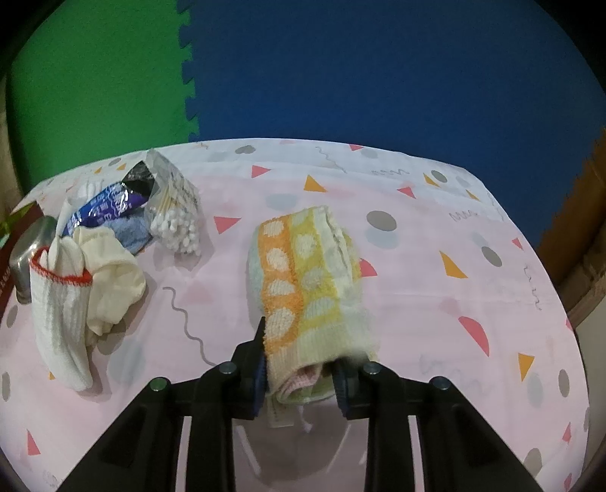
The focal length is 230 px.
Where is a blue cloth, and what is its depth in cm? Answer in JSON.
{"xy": [131, 231], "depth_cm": 16.1}
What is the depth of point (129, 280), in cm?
12.7
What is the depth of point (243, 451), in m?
0.09
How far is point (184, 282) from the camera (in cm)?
15.5
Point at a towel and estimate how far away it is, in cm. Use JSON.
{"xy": [303, 263], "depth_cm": 13.0}
